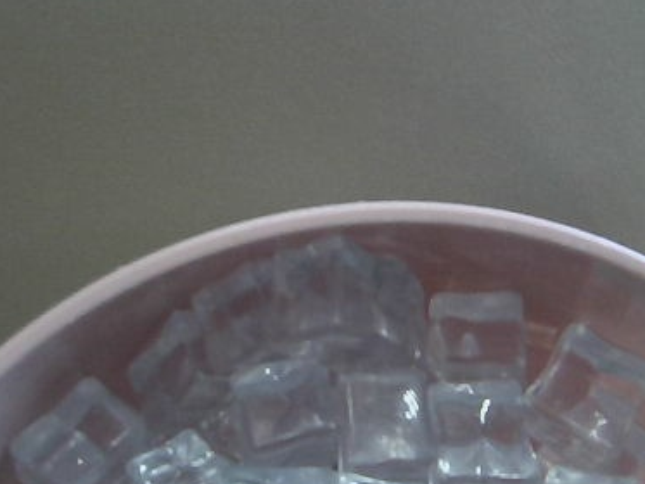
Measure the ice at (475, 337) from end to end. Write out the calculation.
Physical size ≈ 2.3 cm
Edges: (426, 337), (524, 337)
Size in the image = 524 - 426 = 98 px
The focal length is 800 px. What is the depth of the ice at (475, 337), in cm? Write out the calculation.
Depth = focal length · physical size / size in the image = 800 · 2.3 / 98 = 18.8 cm
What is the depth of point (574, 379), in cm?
18.4
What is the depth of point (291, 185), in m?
0.232
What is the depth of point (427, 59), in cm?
23.2
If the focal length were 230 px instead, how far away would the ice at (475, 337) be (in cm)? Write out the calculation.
Depth = focal length · physical size / size in the image = 230 · 2.3 / 98 = 5.4 cm
